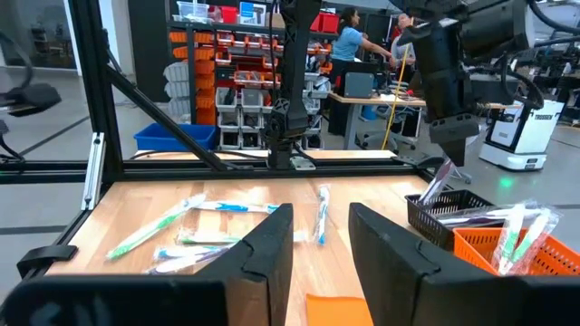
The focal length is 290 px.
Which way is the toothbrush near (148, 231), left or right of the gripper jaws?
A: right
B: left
B: left
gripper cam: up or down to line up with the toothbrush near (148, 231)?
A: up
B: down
B: down
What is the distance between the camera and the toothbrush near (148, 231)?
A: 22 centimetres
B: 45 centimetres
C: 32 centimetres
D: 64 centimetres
B: 45 centimetres
